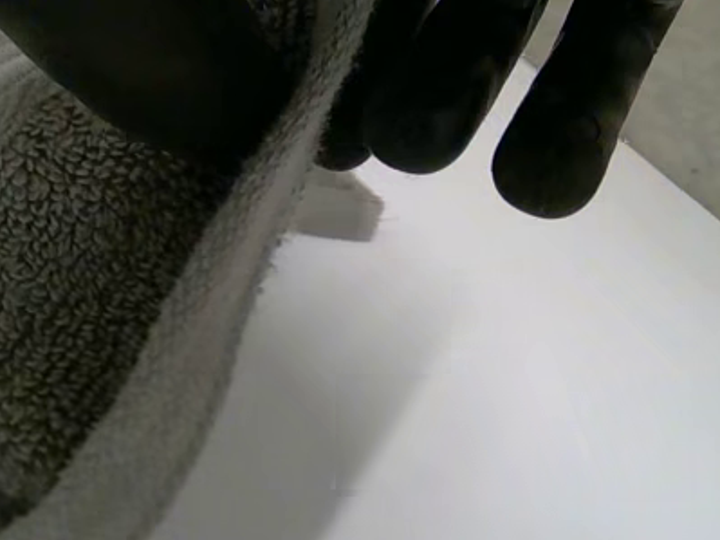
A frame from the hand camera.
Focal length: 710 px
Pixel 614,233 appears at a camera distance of 44.0 centimeters.
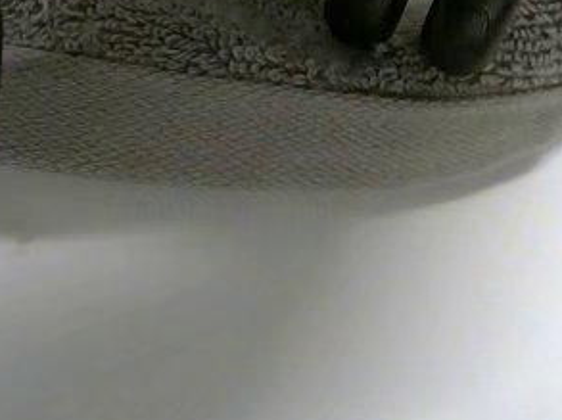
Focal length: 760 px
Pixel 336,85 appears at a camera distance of 14.9 centimeters.
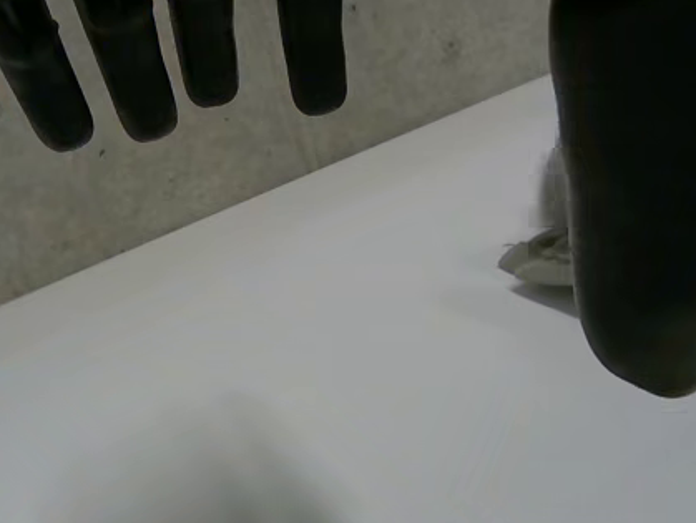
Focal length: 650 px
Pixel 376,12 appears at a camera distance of 72.7 centimeters.
